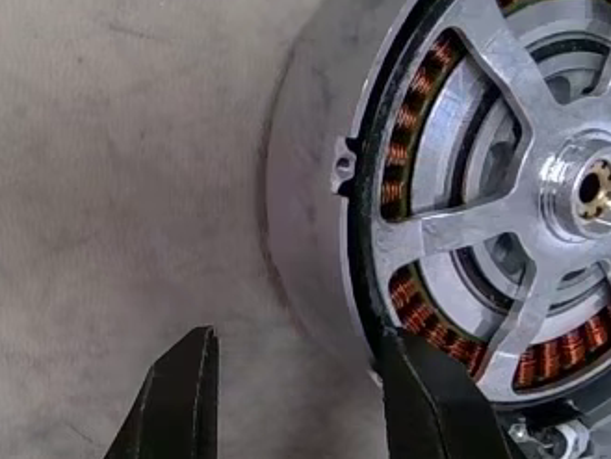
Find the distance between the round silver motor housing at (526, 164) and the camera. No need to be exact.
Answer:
Around 113 millimetres.
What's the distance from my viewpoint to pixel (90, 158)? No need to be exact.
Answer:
Depth: 107 millimetres.
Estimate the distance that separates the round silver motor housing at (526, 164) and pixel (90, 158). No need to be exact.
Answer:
Best guess: 65 millimetres.
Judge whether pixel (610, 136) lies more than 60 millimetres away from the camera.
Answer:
Yes
